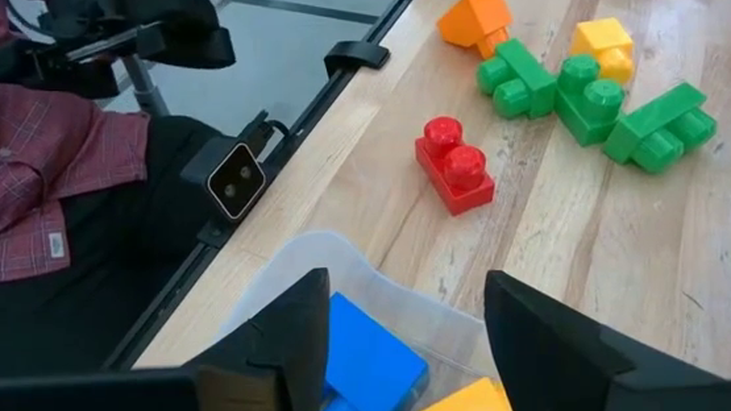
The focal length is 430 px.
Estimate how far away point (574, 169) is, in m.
0.302
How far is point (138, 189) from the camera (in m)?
0.606
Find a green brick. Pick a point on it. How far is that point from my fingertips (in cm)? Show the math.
Where the fingertips would meet: at (411, 287), depth ≈ 10.9 cm
Green brick: at (589, 95), depth ≈ 29.3 cm
Forward = object depth − fingertip depth = 29.3 − 10.9 = 18.4 cm
Right of the fingertips ≈ 14.1 cm
Down from the fingertips ≈ -10.1 cm
Distance = √(forward² + right² + down²) = √(18.4² + 14.1² + (-10.1)²) = 25.3 cm
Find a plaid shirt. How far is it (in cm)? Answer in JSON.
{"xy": [40, 150], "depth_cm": 53.9}
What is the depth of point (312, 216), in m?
0.311
